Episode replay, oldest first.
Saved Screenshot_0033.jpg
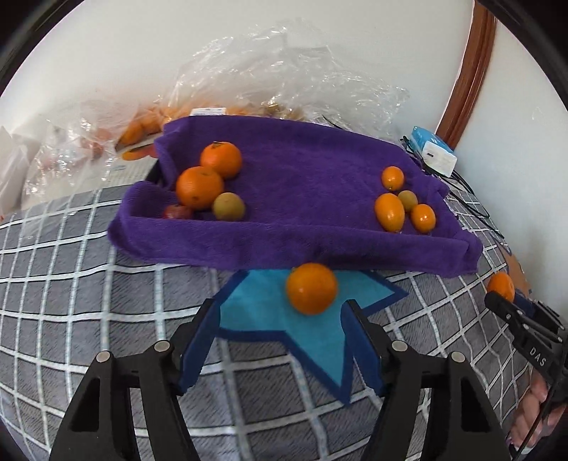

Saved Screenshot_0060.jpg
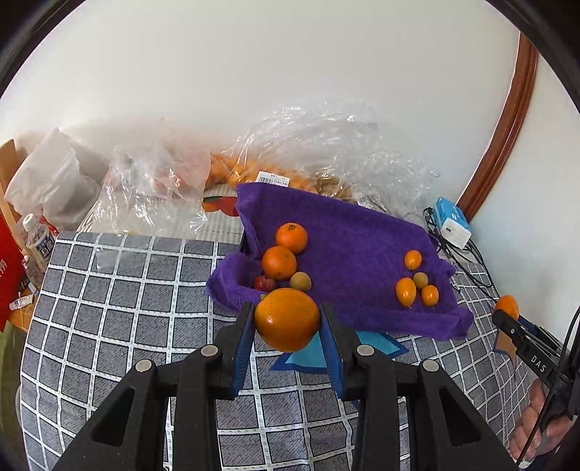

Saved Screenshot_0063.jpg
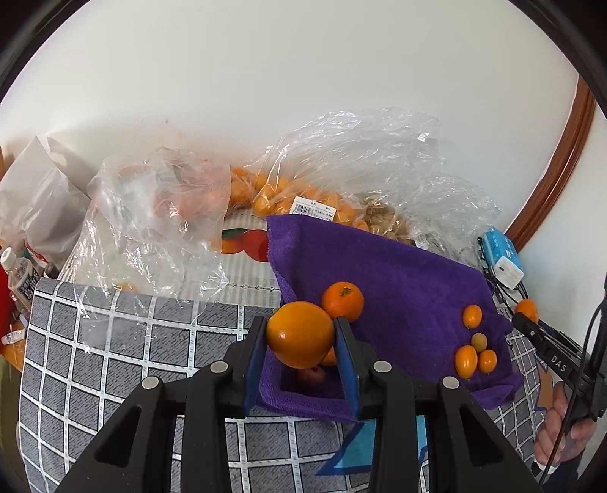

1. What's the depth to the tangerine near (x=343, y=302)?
20.9 centimeters
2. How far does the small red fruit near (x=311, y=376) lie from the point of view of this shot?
17.0 centimeters
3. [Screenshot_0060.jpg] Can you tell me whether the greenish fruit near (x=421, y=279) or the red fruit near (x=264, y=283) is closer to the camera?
the red fruit
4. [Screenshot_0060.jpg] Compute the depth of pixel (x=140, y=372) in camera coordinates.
5.8 centimeters
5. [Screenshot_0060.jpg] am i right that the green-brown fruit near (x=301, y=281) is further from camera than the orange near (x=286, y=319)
yes
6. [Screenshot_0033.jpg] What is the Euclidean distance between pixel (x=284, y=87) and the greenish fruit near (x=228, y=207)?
28.6 centimeters
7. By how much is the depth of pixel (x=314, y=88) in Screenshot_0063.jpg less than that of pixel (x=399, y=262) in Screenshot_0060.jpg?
7.3 centimeters
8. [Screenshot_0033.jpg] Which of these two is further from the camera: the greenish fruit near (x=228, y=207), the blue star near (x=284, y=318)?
the greenish fruit
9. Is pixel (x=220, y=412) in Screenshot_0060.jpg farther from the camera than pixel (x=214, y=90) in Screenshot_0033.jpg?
no
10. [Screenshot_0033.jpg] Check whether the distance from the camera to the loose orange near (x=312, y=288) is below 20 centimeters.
yes
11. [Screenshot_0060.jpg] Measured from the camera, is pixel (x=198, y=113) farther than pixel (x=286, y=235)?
yes
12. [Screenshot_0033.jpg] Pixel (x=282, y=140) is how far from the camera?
27.3 centimeters
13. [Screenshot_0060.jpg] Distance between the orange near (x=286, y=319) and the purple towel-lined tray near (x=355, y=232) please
30.0 centimeters
